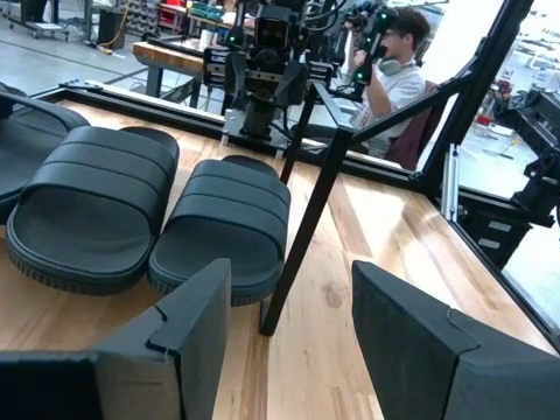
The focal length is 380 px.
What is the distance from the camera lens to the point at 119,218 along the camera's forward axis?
0.274 m

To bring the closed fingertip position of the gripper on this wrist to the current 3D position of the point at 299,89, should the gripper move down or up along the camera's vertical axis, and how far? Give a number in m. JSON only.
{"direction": "up", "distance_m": 0.192}

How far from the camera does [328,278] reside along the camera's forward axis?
426mm

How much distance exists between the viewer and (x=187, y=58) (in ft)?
5.597

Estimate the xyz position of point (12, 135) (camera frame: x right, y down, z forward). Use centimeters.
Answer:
(-25.7, -7.1, 34.9)

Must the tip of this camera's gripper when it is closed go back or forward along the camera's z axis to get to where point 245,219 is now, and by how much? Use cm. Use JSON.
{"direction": "forward", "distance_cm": 17.3}

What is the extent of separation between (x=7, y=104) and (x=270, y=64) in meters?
0.336

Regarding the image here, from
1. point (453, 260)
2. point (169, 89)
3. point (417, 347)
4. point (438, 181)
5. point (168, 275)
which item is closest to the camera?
point (417, 347)

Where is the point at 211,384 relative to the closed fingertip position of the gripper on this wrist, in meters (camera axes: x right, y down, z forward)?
(-0.020, 0.019, -0.027)

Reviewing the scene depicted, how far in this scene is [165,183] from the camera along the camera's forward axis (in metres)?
0.307

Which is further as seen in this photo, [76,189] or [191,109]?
[191,109]

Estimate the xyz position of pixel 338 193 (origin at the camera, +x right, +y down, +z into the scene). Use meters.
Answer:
(0.102, -0.030, 0.671)

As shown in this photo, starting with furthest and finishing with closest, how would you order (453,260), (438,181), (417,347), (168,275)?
1. (438,181)
2. (453,260)
3. (168,275)
4. (417,347)

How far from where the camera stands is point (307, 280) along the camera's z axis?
40.9 cm

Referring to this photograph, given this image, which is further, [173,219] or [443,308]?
[173,219]

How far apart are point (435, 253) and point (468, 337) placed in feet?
1.753

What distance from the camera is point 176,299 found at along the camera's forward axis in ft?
0.252

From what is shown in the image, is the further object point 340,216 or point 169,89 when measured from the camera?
point 169,89

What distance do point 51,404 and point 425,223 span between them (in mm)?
682

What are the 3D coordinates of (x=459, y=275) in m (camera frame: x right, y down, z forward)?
(0.241, 0.089, 0.519)

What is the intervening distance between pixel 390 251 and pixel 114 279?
0.388 meters

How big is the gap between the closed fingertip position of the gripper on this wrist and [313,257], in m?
0.349

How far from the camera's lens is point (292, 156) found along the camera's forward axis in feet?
1.807

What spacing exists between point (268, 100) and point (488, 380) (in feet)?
2.228

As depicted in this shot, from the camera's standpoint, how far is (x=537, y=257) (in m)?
3.345

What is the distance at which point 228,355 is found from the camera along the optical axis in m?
0.291

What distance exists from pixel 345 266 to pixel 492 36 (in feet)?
1.692
